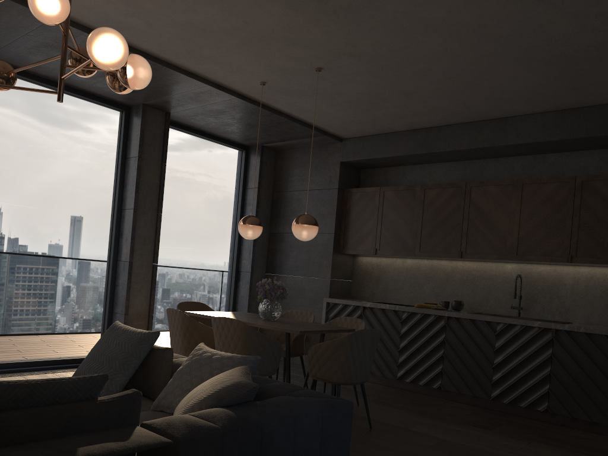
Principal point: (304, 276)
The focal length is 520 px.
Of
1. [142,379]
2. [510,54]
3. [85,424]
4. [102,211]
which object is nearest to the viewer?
[85,424]

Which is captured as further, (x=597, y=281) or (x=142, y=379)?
(x=597, y=281)

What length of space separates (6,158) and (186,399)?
398 cm

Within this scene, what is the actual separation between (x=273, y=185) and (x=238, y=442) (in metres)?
5.94

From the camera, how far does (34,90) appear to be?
2.93 meters

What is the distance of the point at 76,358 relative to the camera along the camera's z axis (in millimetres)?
5806

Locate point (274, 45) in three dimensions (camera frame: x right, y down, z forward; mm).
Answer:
(-240, -1882, 4278)

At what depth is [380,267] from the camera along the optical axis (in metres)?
6.98

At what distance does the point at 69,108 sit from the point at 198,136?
1.71 meters

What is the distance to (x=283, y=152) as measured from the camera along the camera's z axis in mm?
7579

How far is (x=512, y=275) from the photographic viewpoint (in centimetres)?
586

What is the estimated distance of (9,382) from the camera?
1714mm

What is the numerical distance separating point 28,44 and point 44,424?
13.4 feet

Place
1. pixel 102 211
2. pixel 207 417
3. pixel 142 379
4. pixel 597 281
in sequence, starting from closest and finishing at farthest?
pixel 207 417 → pixel 142 379 → pixel 597 281 → pixel 102 211

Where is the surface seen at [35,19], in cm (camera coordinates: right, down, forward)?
(-208, -199, 406)

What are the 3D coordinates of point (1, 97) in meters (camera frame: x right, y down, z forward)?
(-2.95, -1.74, 5.11)

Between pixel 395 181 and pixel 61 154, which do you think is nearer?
pixel 61 154

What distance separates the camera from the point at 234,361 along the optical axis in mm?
2876

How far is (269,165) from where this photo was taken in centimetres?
760

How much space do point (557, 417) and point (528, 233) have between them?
1.85 meters

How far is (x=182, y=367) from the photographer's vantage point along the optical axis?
299 centimetres

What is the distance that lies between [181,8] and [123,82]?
1235 mm

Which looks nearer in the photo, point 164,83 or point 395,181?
point 164,83
